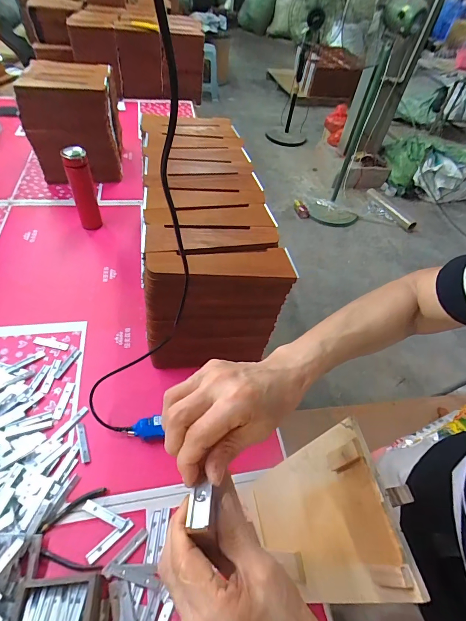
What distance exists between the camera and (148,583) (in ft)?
1.681

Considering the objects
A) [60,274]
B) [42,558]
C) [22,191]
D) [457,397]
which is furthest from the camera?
[457,397]

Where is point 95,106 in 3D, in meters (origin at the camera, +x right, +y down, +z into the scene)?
(-0.421, -0.625, 1.010)

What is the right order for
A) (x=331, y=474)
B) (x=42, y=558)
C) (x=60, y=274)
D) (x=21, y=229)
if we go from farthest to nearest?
(x=21, y=229) → (x=60, y=274) → (x=42, y=558) → (x=331, y=474)

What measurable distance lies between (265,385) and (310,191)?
2709 millimetres

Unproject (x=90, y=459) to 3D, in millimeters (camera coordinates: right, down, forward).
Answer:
(-267, 280, 621)

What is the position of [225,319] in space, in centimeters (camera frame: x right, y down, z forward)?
(-1.4, 1.8, 65.0)

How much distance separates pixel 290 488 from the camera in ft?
1.380

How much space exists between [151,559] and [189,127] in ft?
3.213

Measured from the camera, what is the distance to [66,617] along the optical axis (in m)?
0.444

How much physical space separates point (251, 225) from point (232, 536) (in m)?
0.533

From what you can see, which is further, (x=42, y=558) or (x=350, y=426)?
(x=42, y=558)

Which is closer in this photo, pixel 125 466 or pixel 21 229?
pixel 125 466

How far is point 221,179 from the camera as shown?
0.758 meters

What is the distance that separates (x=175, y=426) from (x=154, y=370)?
54.3 cm

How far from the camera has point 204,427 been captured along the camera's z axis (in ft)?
0.731

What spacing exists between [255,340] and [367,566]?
45.3 centimetres

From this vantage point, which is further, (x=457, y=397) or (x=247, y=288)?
(x=457, y=397)

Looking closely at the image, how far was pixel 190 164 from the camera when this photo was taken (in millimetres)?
785

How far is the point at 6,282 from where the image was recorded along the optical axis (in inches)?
34.98

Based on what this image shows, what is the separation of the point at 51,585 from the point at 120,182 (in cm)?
116.5

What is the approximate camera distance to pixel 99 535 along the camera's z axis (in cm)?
55.0

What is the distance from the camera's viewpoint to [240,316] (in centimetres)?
64.5
